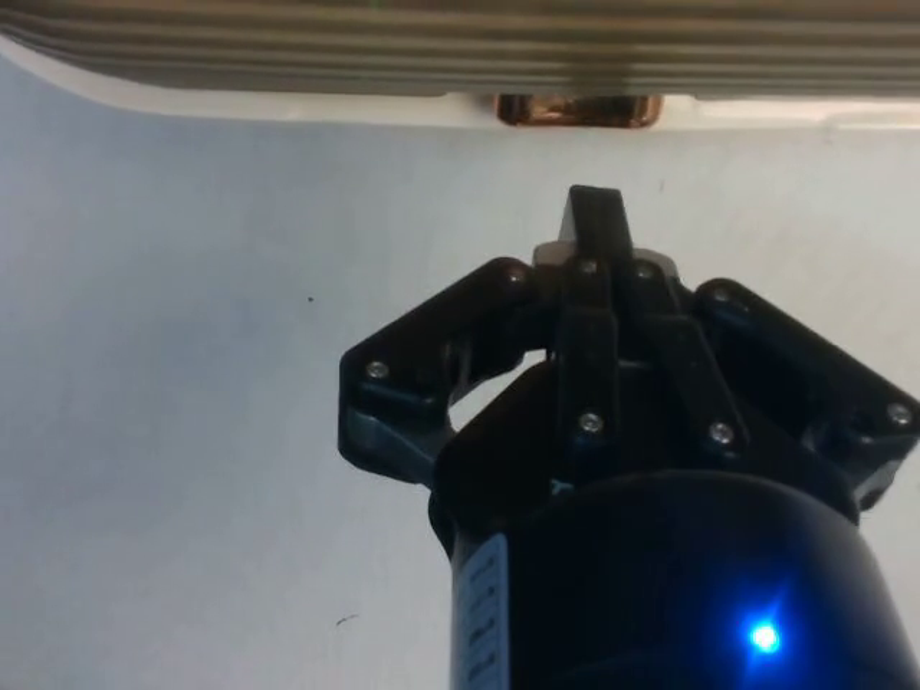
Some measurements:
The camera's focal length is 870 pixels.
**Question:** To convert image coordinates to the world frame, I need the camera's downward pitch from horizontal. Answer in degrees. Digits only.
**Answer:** 62

